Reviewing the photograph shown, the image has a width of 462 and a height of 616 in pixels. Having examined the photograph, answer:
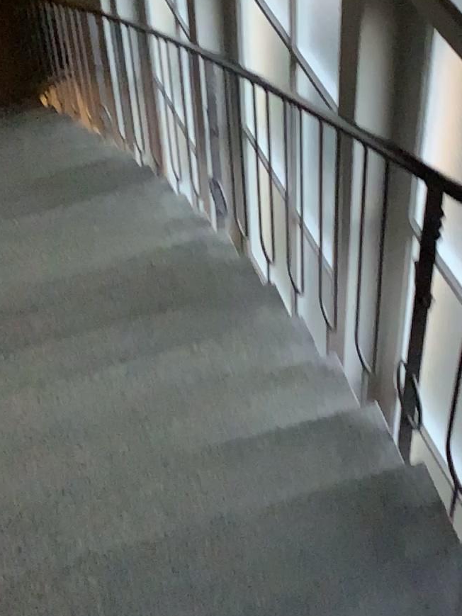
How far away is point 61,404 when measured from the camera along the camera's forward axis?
3.53 metres

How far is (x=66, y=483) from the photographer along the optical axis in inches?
120

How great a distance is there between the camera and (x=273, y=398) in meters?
3.31

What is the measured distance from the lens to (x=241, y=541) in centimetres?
266

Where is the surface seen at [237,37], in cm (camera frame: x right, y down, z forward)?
(2, -111, 457)

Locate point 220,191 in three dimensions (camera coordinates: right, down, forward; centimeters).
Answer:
(-4, -50, 479)

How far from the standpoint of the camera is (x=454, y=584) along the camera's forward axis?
2388 mm

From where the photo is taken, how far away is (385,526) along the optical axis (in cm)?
263

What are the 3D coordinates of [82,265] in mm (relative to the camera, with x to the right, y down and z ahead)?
(-615, -180, 4775)

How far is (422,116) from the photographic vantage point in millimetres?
3194

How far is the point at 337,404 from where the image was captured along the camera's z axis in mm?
3225

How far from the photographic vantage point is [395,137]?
332cm
